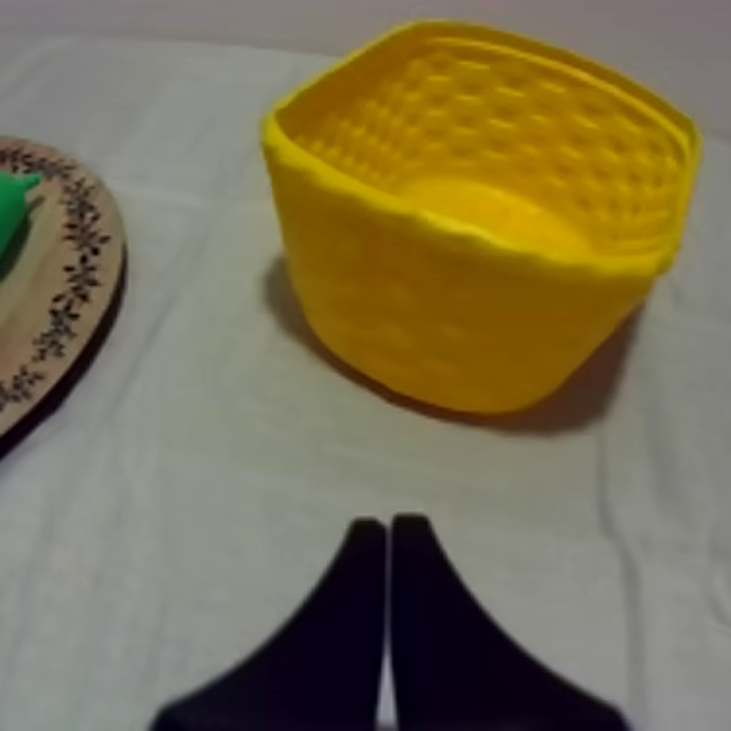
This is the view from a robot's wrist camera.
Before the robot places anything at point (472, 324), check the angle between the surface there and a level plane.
84°
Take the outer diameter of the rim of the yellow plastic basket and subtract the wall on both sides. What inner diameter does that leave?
8.5 inches
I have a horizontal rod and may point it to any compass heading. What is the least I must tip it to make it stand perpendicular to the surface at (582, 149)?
7°
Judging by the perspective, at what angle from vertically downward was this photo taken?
44°
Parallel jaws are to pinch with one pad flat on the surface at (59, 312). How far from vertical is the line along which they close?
9°
